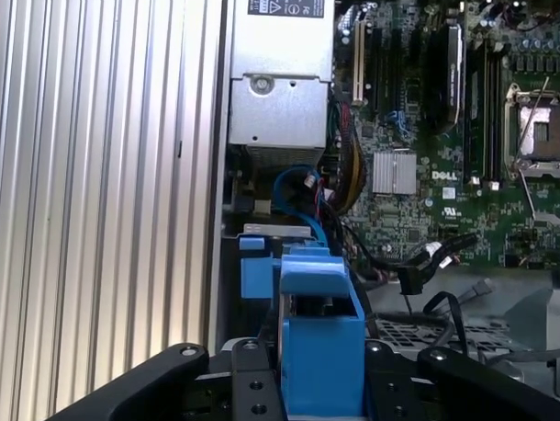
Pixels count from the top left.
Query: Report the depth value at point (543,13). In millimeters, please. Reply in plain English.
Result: In camera coordinates, point (543,13) has a depth of 377 millimeters.
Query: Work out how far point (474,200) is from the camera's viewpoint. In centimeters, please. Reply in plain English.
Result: Measured from the camera, point (474,200) is 37 centimeters away.
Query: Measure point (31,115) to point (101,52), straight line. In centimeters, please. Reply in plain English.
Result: Straight-line distance, point (31,115) to point (101,52): 10 centimeters.
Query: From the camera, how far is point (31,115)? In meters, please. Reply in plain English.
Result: The distance from the camera to point (31,115) is 0.40 meters.
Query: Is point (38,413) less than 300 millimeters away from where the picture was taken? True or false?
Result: False.
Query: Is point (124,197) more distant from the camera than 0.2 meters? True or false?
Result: True.
